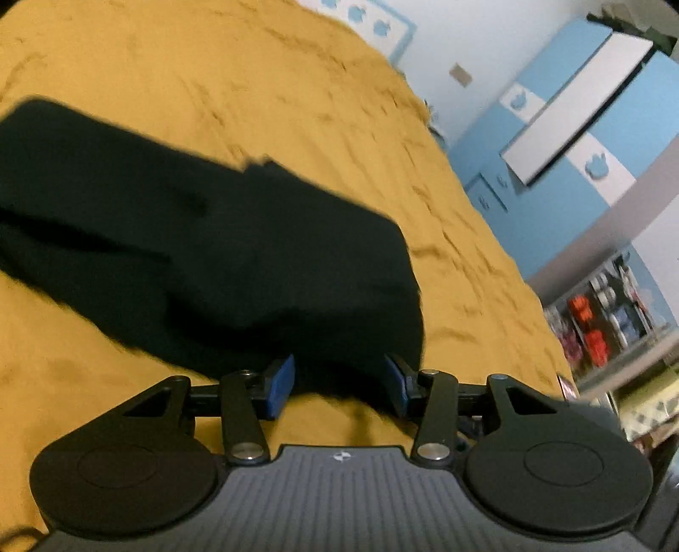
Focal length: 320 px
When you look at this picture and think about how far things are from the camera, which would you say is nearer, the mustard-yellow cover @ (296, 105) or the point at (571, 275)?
The mustard-yellow cover @ (296, 105).
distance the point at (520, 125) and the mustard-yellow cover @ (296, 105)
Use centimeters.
181.5 cm.
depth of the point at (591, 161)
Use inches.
46.3 in.
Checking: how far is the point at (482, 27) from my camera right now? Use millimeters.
1426 mm.
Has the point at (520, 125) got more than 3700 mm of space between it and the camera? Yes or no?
No.
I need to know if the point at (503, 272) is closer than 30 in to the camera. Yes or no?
Yes.
